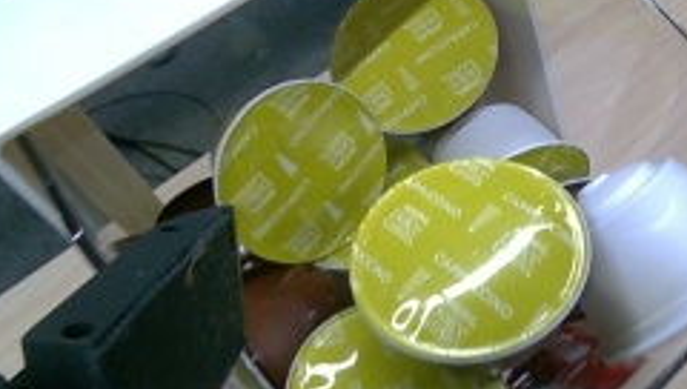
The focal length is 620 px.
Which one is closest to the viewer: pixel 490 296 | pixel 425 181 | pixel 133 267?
pixel 133 267

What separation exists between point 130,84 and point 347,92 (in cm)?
5.7

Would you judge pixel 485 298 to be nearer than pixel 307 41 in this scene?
Yes

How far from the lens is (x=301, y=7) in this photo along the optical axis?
179 mm

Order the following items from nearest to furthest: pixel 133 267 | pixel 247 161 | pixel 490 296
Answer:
pixel 133 267
pixel 490 296
pixel 247 161

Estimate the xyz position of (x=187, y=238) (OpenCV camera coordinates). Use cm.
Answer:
(-2.1, 0.6, 8.9)

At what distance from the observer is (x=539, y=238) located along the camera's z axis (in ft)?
0.42

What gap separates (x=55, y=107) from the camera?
13.2 cm

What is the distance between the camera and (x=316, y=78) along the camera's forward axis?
0.19 metres

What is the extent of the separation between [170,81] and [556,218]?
9.6 cm

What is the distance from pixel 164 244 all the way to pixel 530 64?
0.450ft

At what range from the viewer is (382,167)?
190 millimetres

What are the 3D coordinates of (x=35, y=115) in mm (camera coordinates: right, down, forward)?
(-59, -15, 131)

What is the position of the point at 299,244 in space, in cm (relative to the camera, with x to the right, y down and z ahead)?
(-1.2, 1.5, 18.3)

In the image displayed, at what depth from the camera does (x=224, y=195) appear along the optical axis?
168mm

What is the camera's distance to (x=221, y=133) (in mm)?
167

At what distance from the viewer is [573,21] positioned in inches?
7.24

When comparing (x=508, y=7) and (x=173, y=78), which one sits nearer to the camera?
(x=173, y=78)

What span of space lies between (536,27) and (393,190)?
7.2cm

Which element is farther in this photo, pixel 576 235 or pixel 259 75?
pixel 259 75

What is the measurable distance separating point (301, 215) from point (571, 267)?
0.08 metres

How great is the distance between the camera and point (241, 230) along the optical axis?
0.17 m

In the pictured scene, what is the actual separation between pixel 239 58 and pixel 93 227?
0.200ft
